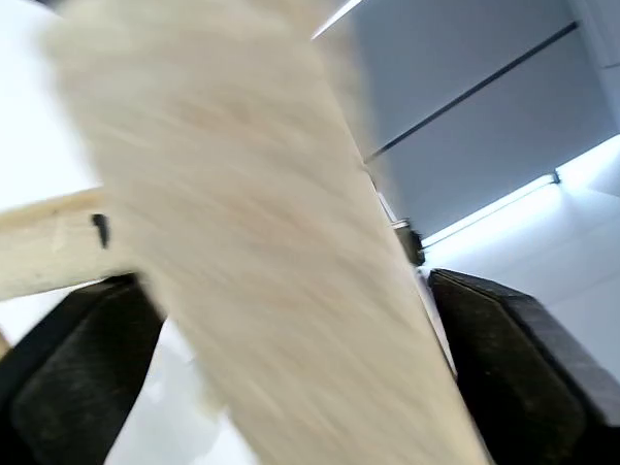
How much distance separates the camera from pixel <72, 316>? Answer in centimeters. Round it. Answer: 6 cm
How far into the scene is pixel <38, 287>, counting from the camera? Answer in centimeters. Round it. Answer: 8 cm
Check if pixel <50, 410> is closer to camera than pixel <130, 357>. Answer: yep
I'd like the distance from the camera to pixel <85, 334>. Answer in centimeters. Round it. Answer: 6 cm
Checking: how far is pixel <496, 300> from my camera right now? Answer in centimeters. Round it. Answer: 6 cm
